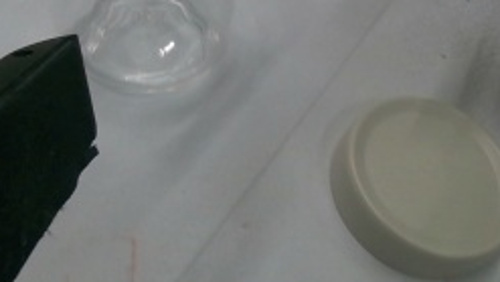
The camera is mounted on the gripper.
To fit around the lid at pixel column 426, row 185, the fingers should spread 7.8 centimeters.
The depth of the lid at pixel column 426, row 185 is 19.3 centimeters.
